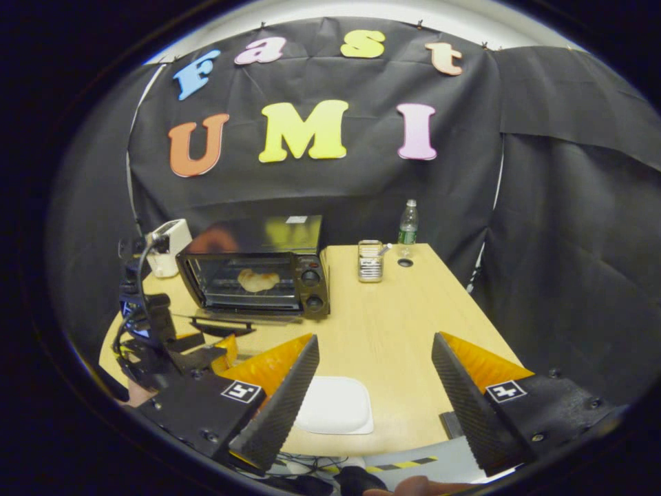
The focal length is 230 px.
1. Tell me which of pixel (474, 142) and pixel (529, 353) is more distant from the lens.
pixel (474, 142)
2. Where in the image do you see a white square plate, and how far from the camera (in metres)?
(335, 406), 0.26 meters
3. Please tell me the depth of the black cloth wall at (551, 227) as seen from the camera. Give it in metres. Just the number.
0.51
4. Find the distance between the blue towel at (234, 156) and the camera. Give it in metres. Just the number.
Can't see any blue towel.
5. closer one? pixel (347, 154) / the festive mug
No festive mug in this image.
